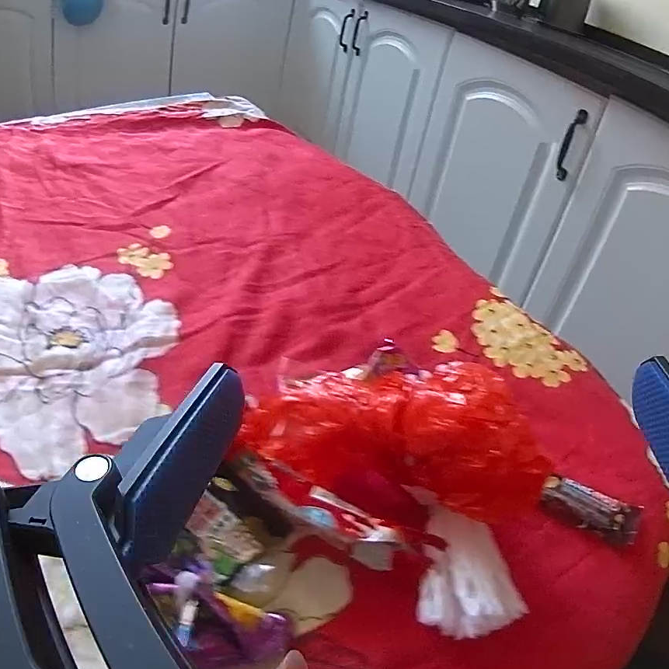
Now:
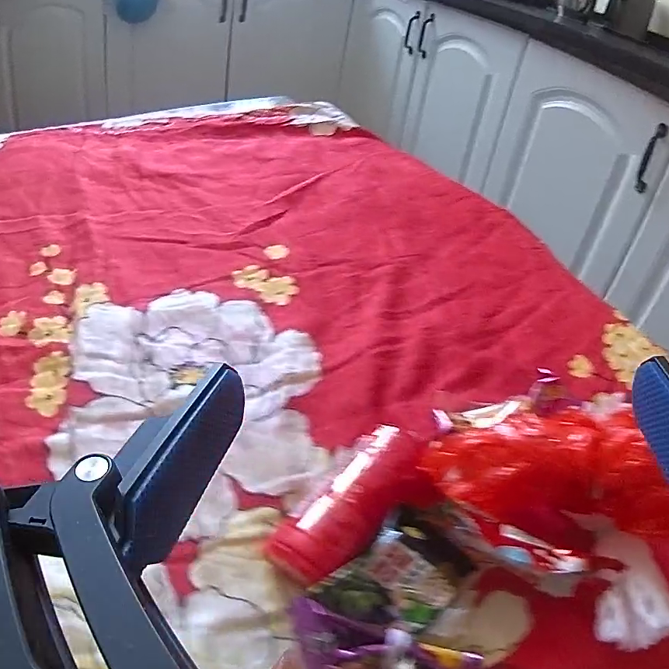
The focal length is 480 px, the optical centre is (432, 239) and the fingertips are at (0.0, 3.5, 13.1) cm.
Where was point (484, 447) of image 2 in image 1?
[296, 405]
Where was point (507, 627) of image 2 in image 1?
[325, 596]
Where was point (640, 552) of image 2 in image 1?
[478, 534]
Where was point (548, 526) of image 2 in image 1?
[379, 497]
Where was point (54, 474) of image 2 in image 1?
out of view
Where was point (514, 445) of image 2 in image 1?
[324, 404]
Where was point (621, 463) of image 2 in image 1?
[424, 427]
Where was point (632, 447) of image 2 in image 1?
[433, 411]
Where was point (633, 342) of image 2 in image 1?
[506, 318]
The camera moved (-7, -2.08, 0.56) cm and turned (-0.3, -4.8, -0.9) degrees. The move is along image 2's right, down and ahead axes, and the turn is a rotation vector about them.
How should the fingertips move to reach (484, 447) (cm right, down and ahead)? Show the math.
Match in image 1: (296, 405)
Lens distortion: too large to triangulate
Estimated depth ≈ 20.2 cm
Right of the camera ≈ 2.4 cm
Down from the camera ≈ 9.4 cm
From the fingertips = (right, down, depth) − fingertips = (2.4, 9.4, 20.2) − (0.0, 3.5, 13.1) = (2.4, 5.9, 7.1) cm
If I closed now, would that point be between the fingertips? no
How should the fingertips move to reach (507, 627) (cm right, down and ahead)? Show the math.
Match in image 1: (325, 596)
Lens distortion: too large to triangulate
Estimated depth ≈ 16.3 cm
Right of the camera ≈ 3.4 cm
Down from the camera ≈ 17.7 cm
From the fingertips = (right, down, depth) − fingertips = (3.4, 17.7, 16.3) − (0.0, 3.5, 13.1) = (3.4, 14.2, 3.2) cm
If I closed now, would that point be between the fingertips? no
